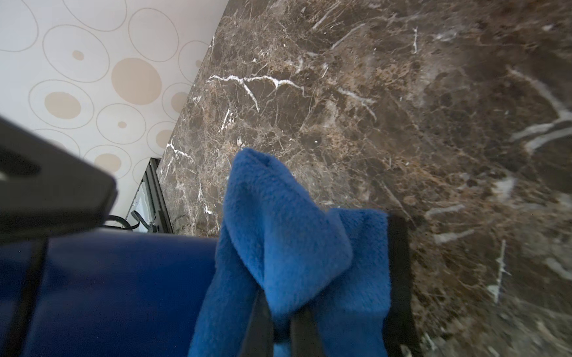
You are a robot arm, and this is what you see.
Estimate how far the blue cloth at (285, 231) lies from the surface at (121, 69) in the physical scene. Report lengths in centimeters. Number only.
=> 63.2
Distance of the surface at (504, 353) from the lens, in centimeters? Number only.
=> 13.1
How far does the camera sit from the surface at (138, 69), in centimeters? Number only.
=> 52.0
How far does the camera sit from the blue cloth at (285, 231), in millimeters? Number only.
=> 75
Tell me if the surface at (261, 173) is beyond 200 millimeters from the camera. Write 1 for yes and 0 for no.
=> 0
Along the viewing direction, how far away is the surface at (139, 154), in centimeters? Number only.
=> 61.9
